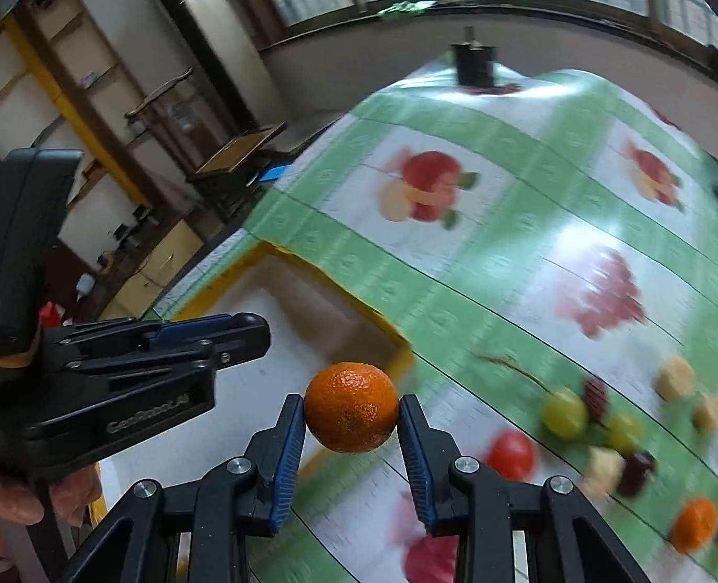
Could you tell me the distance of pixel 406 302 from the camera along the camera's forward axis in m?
0.246

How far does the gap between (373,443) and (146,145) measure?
2049 mm

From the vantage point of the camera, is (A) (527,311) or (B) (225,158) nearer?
(A) (527,311)

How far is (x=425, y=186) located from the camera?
286 millimetres

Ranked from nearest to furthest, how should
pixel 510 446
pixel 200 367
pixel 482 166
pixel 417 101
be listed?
1. pixel 200 367
2. pixel 510 446
3. pixel 482 166
4. pixel 417 101

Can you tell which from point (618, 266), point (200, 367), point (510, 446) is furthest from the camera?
point (618, 266)

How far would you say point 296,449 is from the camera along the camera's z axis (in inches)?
3.57

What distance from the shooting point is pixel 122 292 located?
4.532 feet

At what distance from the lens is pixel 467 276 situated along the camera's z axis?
24.3 cm

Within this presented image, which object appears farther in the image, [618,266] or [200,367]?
[618,266]

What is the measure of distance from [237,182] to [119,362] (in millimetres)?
1389

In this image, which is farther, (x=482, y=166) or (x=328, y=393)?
(x=482, y=166)

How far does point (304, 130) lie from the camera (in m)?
1.276

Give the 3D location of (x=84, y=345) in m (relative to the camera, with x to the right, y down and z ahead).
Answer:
(-0.137, 0.023, 0.115)

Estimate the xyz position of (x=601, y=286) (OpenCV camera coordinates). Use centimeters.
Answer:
(18.9, -1.0, 19.8)

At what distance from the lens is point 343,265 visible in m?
0.285

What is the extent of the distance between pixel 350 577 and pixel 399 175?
0.331 m

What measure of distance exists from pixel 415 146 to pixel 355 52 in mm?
1353

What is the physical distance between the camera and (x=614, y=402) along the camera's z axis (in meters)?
0.149

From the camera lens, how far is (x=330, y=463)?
185 millimetres

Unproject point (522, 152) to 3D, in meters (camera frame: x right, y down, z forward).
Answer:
(0.163, -0.143, 0.271)

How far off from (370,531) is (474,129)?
0.361m

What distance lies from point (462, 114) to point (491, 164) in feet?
0.253
